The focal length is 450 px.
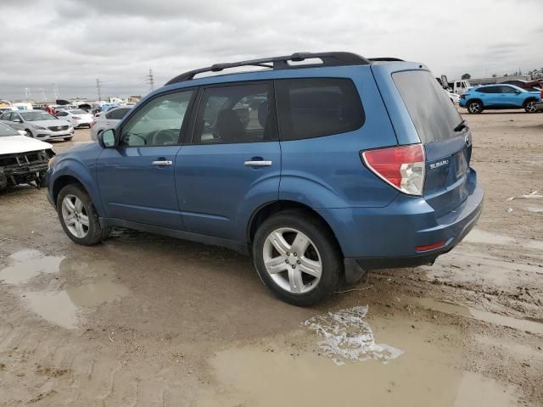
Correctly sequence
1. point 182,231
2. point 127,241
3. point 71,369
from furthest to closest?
1. point 127,241
2. point 182,231
3. point 71,369

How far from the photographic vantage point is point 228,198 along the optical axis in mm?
3715

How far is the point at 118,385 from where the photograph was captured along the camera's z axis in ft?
8.99

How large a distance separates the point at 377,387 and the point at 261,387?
687mm

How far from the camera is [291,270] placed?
3.50 metres

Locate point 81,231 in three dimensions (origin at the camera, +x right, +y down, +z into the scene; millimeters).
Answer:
(-2254, 338, 5305)

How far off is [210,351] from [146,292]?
121 centimetres

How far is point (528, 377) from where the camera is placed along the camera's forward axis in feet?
8.67

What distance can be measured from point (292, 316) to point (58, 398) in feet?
5.44

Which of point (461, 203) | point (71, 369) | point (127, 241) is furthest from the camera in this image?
point (127, 241)

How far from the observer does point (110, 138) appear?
4621 millimetres

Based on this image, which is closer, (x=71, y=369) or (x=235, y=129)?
(x=71, y=369)

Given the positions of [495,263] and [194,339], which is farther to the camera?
[495,263]

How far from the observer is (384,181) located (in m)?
2.94

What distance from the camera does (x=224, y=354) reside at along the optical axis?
3029 mm

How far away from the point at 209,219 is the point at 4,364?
1.82 metres

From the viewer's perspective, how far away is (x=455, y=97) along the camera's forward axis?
32.4m

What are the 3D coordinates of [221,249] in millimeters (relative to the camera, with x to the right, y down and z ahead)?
(-562, 515, 4973)

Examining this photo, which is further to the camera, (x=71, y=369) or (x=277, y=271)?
(x=277, y=271)

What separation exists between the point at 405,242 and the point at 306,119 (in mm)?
1148

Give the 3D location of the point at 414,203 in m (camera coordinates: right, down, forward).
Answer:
(0.94, 0.00, 2.94)

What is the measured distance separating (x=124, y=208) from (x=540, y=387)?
153 inches

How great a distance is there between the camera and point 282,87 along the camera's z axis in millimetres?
3518
